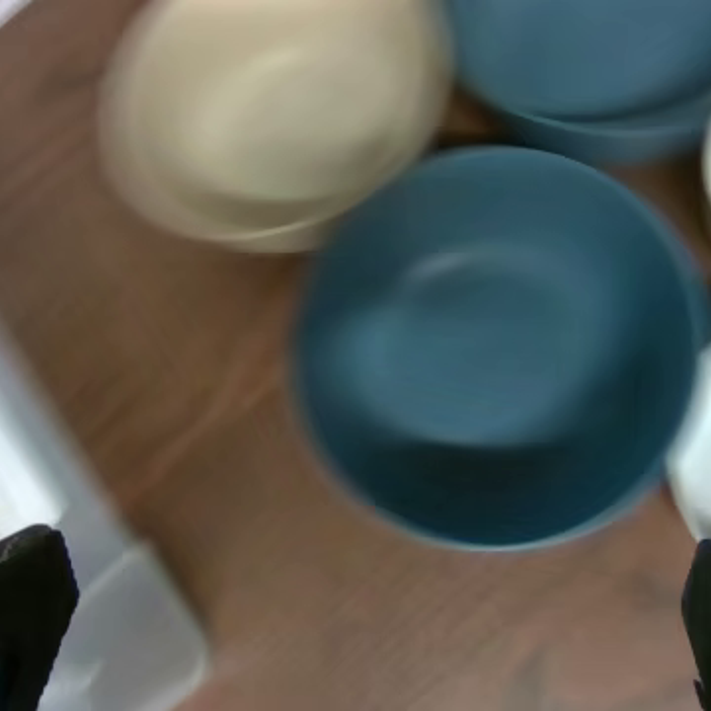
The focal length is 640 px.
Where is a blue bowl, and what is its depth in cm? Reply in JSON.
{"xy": [504, 328], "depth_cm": 32.0}
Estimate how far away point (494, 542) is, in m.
0.246
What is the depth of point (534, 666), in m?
0.284
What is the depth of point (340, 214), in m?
0.301
